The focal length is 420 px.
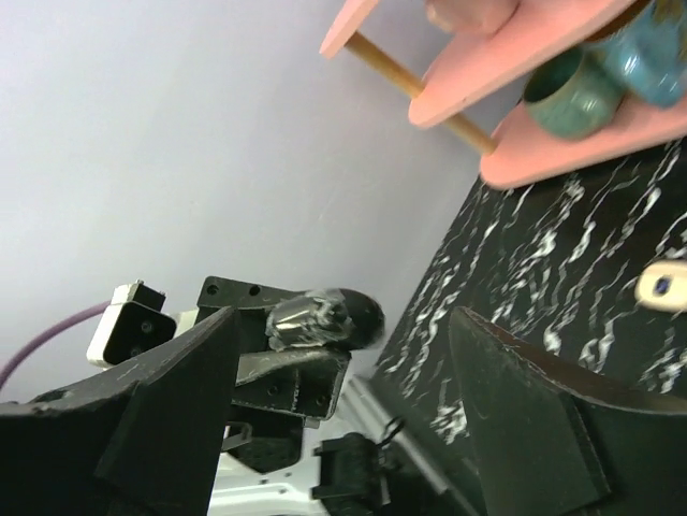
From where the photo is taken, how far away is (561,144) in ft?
1.900

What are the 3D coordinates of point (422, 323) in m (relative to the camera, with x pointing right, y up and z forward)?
(0.126, -0.102, 0.712)

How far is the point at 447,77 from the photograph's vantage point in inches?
23.55

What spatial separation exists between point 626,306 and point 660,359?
0.065 meters

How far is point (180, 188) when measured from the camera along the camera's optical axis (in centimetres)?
66.8

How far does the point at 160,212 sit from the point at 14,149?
0.207 metres

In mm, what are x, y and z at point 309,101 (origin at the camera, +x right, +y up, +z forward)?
(-64, 270, 704)

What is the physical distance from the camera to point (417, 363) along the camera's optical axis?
67.3 cm

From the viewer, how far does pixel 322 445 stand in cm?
49.5

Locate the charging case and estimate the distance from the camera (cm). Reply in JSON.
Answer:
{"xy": [664, 286], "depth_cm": 39.9}

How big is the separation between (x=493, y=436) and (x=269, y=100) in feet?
2.217

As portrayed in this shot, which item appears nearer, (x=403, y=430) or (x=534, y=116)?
(x=534, y=116)

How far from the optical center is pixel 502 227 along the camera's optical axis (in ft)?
2.141

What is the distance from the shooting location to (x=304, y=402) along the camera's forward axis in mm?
255

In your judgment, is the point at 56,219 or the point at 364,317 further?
the point at 56,219

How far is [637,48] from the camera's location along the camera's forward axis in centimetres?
40.0

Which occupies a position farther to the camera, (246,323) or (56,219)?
(56,219)

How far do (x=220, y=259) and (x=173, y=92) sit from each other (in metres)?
0.269
